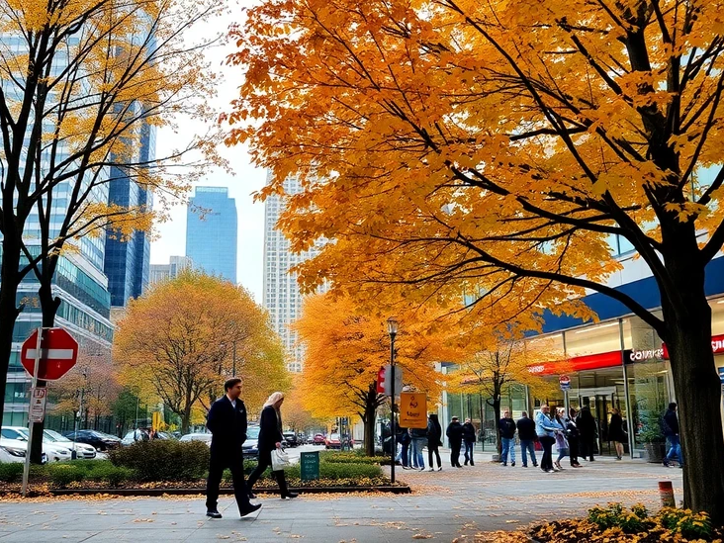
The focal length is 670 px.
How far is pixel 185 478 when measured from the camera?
13.8 m

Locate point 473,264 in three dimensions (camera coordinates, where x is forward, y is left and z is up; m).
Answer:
(8.73, -1.44, 0.09)

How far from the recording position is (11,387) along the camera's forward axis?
2872 inches

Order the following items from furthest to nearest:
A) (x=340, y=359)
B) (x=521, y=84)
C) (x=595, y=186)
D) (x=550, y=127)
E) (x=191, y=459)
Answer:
(x=340, y=359), (x=191, y=459), (x=550, y=127), (x=521, y=84), (x=595, y=186)

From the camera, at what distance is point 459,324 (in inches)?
369

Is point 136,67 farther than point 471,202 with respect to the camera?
Yes

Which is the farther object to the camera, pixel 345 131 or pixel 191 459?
pixel 191 459

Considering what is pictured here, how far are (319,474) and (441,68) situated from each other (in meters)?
9.57

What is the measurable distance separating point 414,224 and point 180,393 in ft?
119

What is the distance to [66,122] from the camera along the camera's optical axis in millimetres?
16352

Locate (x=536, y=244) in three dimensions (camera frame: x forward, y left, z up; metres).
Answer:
(8.79, -2.27, 0.35)

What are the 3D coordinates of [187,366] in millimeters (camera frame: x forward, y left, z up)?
(39944, 10525, -5721)

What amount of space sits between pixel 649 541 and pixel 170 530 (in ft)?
17.0

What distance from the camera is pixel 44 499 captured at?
1157cm

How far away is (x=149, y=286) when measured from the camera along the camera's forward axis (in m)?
49.6

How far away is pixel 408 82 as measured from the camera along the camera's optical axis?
6.36m

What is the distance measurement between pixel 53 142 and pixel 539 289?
1241 cm

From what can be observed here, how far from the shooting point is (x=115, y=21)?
50.6 ft

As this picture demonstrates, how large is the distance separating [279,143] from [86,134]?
12204 millimetres

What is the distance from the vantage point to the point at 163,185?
16.8m

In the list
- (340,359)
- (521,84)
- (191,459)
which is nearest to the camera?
(521,84)

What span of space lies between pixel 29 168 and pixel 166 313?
25.2m
